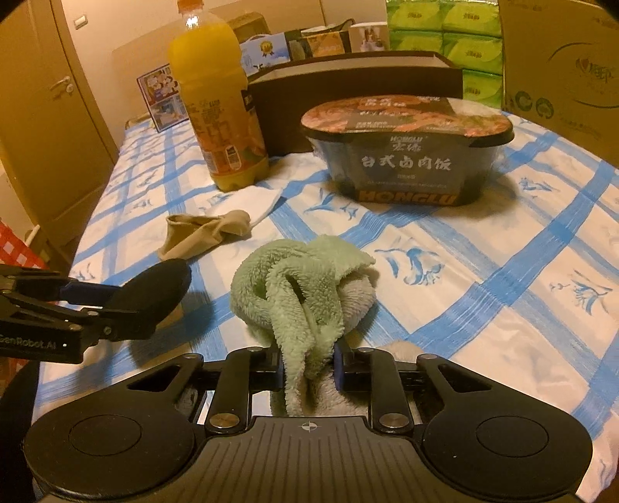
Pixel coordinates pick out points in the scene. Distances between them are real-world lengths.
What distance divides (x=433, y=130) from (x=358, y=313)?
0.522 feet

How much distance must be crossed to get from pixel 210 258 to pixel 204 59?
0.23 m

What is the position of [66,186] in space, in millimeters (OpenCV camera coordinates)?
(-1624, -545, 1371)

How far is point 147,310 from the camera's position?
17.2 centimetres

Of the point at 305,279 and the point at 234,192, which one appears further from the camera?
the point at 234,192

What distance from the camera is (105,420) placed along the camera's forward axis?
0.154ft

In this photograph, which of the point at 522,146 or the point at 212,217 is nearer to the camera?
the point at 212,217

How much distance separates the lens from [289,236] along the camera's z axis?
0.27m

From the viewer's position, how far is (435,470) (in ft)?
0.13

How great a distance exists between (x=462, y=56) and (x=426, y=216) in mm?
465

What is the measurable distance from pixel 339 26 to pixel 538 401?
70.75 inches

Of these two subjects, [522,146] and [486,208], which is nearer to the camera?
[486,208]

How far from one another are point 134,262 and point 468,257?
35.0 cm

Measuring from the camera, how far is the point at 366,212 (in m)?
0.27

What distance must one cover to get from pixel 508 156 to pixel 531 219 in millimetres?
142

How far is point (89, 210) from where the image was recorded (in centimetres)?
155.7

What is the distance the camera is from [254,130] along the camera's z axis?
1.117 ft

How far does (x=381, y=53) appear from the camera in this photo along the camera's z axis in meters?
0.44

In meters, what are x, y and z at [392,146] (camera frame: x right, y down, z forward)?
(0.069, -0.101, 0.218)

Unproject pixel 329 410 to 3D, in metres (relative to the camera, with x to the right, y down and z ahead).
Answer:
(0.008, 0.054, 0.099)

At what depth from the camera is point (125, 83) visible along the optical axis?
1.19m

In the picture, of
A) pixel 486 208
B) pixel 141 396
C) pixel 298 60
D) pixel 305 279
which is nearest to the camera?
pixel 141 396

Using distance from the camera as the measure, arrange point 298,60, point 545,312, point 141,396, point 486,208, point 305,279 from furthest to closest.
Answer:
point 298,60, point 486,208, point 545,312, point 305,279, point 141,396
